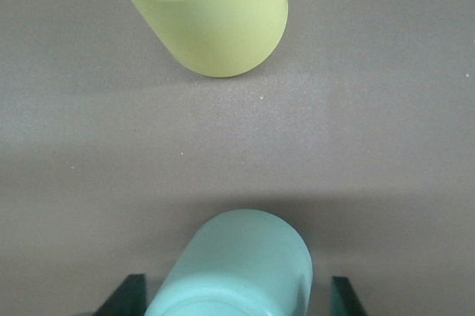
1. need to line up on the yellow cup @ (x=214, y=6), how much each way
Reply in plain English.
Lining the jaws up with the yellow cup @ (x=214, y=6) requires a translation of 8 mm to the left and 122 mm up.
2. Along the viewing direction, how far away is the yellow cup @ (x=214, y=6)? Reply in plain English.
The yellow cup @ (x=214, y=6) sits 125 mm from the camera.
